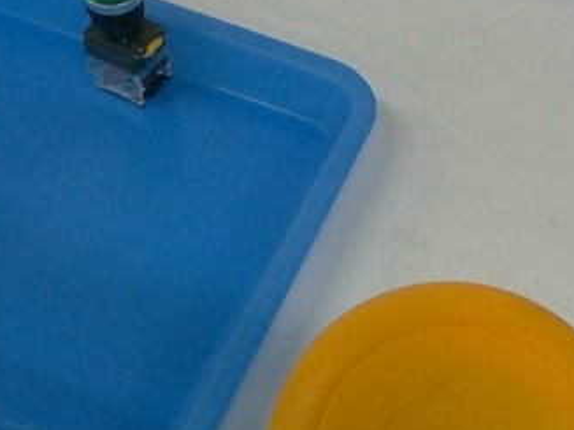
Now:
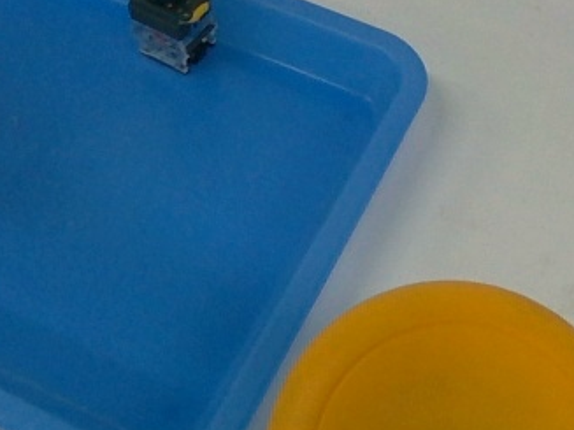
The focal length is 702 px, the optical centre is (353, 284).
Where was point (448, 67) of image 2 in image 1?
[398, 93]
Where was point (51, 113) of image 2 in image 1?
[10, 148]
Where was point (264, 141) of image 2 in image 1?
[220, 169]
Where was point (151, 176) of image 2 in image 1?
[110, 207]
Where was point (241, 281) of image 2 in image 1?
[200, 307]
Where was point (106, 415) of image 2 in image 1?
out of view
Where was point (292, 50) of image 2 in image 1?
[245, 80]
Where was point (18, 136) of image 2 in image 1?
out of view
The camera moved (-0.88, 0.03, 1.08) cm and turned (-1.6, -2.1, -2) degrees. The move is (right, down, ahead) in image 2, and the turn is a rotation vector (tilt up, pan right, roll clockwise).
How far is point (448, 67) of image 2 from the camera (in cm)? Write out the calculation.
Same point in image 1: (398, 93)
Lens distortion: small
Corrected for the turn = (398, 93) rotated by (1.6, 2.1, 2) degrees = (431, 73)
Disparity in x = 431 - 448 = -17 px
Pixels from centre = 431 - 353 = 78 px
Depth = (focal length * move right - pixels from centre * move ahead) / disparity = (702 * (-0.88) - 78 * 1.08) / (-17) = (-617.76 - 84.24) / (-17) = -702 / (-17) = 41.3 cm
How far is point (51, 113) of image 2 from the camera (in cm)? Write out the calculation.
Same point in image 1: (10, 148)
Lens distortion: small
Corrected for the turn = (10, 148) rotated by (1.6, 2.1, 2) degrees = (45, 119)
Disparity in x = 45 - 51 = -6 px, too small to triangulate
Depth by eye: about 36.9 cm
